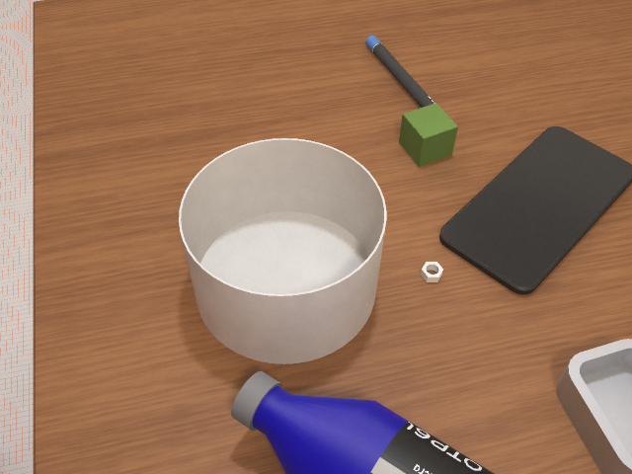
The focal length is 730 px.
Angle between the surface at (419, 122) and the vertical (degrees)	89
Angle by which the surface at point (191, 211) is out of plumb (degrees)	1
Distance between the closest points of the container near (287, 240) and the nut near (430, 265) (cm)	3
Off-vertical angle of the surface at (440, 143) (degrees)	0
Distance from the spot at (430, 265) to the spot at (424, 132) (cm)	11
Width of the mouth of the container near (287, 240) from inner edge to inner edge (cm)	12
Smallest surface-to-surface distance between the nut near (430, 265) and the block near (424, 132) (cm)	10
